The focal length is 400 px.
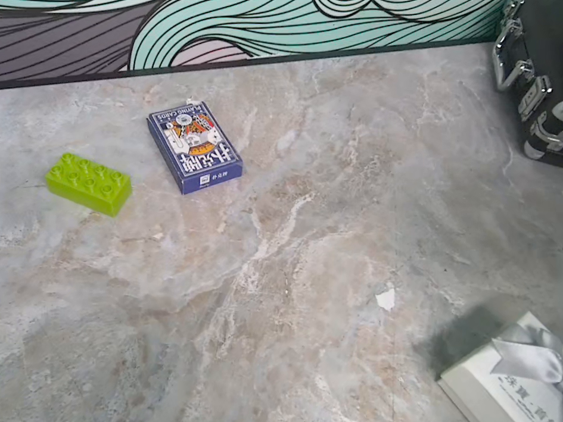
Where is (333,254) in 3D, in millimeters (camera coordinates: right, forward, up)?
(40, 347, -35)

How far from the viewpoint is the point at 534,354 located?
0.290 metres

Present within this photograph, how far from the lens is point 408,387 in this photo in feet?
0.956

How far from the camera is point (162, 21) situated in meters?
0.461

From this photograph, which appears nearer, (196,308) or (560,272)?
(196,308)

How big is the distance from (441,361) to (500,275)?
0.340ft

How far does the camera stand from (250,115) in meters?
0.437

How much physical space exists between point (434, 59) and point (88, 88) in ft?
1.430

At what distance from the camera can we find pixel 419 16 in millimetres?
605

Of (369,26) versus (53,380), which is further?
(369,26)

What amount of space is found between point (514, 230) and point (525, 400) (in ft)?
0.565

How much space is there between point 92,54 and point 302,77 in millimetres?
248

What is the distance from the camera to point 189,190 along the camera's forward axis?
13.94 inches

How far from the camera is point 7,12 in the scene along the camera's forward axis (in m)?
0.386

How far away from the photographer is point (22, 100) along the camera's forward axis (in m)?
0.389

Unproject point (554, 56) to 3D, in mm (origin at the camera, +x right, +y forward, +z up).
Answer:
(285, 486, 153)

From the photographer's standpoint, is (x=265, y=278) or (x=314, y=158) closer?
(x=265, y=278)
